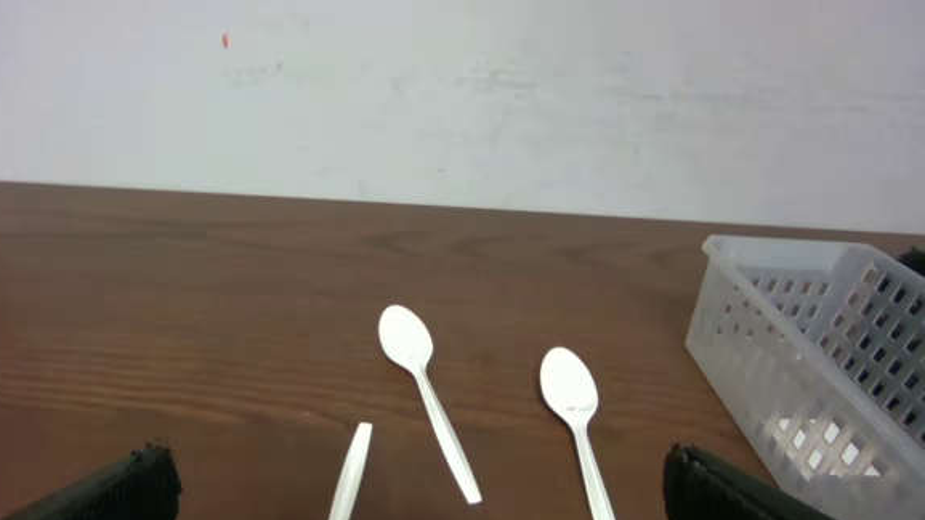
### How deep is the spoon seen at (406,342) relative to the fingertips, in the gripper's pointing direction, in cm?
25.8 centimetres.

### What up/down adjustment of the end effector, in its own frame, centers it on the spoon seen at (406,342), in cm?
Down: 13.2 centimetres.

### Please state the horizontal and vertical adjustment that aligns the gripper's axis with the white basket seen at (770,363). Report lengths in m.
Right: 0.207 metres, then down: 0.099 metres.

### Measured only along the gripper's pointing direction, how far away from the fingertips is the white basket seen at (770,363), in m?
0.182 metres.

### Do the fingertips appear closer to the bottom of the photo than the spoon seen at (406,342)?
Yes.

